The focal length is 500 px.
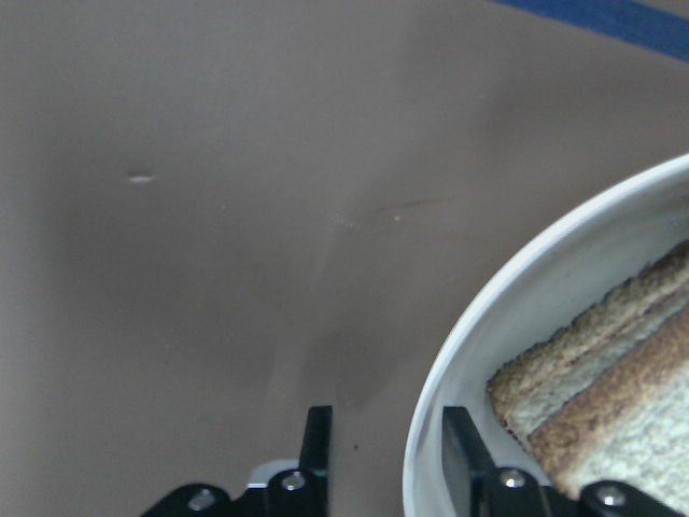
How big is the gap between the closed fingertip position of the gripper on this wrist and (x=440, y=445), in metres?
0.019

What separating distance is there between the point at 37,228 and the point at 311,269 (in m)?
0.084

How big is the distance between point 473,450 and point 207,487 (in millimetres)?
66

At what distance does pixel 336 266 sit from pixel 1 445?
0.448ft

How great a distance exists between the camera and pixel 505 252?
15.7 centimetres

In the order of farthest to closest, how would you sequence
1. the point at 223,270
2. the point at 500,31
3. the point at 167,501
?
the point at 223,270 → the point at 500,31 → the point at 167,501

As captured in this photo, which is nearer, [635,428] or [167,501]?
[167,501]

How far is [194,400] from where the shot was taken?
0.172 metres

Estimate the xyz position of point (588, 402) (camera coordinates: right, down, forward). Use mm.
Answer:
(71, 42, 146)

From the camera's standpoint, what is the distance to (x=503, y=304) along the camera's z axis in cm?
15.3

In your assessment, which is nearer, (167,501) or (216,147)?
(167,501)

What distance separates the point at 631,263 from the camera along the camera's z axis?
151 millimetres

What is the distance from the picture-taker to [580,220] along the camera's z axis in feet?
0.480

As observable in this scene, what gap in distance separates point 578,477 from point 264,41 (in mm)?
151

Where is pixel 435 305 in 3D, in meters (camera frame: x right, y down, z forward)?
(0.029, 0.015, 0.163)

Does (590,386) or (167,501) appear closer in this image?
(167,501)

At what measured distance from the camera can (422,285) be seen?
16.1 cm

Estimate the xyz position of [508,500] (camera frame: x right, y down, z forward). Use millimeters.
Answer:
(34, 50, 105)

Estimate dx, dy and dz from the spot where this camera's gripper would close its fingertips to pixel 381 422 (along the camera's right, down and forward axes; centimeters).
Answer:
(0.0, 0.0, 1.8)

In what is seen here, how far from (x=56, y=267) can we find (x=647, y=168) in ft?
0.600

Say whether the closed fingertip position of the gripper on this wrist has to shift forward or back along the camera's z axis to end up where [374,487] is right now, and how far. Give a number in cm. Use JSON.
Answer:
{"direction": "forward", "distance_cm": 2.8}

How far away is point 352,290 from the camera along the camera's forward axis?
0.160 m

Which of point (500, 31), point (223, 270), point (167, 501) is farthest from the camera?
point (223, 270)

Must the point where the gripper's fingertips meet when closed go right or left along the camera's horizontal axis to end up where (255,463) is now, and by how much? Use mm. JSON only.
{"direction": "left", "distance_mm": 46}

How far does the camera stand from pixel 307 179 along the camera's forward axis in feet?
0.485

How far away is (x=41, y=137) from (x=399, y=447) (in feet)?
0.504

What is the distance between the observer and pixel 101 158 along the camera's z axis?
5.67 inches
